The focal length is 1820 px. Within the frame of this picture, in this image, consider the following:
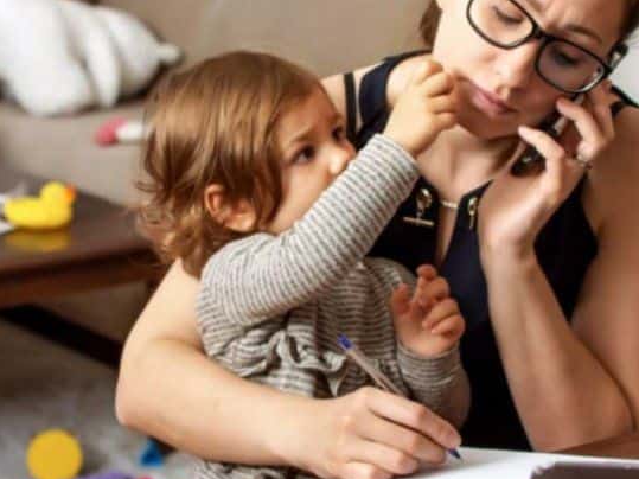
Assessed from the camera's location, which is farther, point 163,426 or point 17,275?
point 17,275

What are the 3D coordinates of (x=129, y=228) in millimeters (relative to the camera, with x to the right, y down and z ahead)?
(-326, -19, 3138)

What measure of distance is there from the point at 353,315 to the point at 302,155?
0.15 m

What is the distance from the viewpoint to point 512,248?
1.55m

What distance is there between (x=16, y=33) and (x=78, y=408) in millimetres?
1041

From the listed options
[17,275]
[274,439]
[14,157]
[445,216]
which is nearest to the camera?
[274,439]

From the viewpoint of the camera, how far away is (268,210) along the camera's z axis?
5.20 feet

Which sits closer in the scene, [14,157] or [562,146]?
[562,146]

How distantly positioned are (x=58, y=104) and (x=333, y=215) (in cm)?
273

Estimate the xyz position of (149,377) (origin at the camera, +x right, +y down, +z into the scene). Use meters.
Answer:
(-0.15, 0.12, 1.56)

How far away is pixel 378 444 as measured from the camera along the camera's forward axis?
1.29m

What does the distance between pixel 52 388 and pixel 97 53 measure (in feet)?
2.97

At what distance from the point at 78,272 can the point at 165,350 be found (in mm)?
1484

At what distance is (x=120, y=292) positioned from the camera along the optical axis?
3.65 metres

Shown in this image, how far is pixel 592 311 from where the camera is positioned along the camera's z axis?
1.67m

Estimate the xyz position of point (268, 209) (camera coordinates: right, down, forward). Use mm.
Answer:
(-44, -26, 1583)

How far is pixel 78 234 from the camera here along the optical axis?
309 centimetres

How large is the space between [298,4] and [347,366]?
2.58 m

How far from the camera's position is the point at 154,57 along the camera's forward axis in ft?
14.0

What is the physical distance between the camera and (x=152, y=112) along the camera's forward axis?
5.58ft

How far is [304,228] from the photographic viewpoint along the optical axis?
140cm

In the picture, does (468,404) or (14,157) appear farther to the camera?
(14,157)

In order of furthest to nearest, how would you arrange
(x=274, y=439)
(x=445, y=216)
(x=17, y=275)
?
(x=17, y=275) > (x=445, y=216) > (x=274, y=439)
